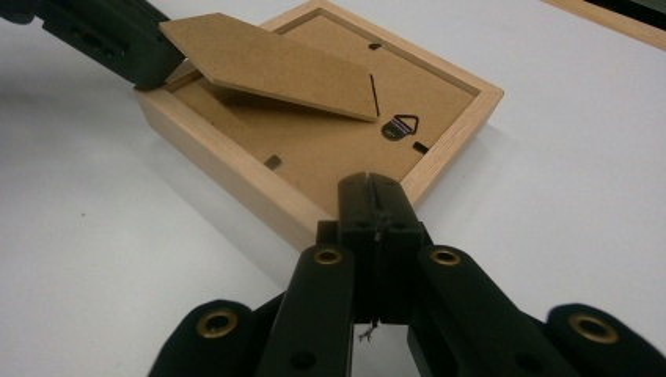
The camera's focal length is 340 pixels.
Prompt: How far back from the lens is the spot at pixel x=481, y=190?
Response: Roughly 165 mm.

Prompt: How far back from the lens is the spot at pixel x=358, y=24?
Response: Roughly 186 mm.

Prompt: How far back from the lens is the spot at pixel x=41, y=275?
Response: Roughly 124 mm.

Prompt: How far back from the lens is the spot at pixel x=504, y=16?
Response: Roughly 271 mm.

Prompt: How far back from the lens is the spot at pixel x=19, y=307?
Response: Roughly 117 mm.

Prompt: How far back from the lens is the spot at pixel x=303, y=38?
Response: Roughly 179 mm.

